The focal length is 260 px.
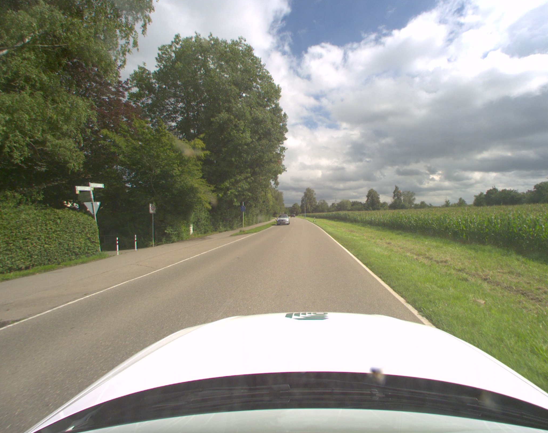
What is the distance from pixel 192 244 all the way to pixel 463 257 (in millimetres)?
14942

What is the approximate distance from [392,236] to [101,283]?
16335mm

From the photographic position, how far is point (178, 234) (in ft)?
69.4

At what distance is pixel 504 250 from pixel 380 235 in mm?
9959

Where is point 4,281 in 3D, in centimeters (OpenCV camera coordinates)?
(-847, 202, 934)

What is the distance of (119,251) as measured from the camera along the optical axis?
1819cm

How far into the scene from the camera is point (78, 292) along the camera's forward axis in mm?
6277

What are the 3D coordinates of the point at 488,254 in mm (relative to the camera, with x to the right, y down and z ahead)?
(7866, 1371, 8689)

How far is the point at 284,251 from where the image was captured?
1079 cm

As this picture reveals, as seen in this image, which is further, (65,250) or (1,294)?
(65,250)

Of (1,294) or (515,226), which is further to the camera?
(515,226)

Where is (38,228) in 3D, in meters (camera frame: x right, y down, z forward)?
(-8.97, 0.47, 11.18)

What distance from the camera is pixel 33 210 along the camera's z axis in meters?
11.4

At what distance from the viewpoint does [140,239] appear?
20.3 metres

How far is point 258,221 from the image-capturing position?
195ft

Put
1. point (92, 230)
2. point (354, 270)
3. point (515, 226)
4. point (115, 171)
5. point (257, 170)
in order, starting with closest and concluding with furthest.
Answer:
point (354, 270), point (515, 226), point (92, 230), point (115, 171), point (257, 170)

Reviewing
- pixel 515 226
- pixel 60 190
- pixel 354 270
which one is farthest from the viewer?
pixel 60 190

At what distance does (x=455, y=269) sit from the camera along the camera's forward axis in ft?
23.7

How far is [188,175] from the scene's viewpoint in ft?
70.5

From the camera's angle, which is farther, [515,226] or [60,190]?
[60,190]

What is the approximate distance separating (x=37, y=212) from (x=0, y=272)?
8.49 feet

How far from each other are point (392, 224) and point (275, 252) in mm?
18259

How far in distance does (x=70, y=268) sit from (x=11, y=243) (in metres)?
1.91
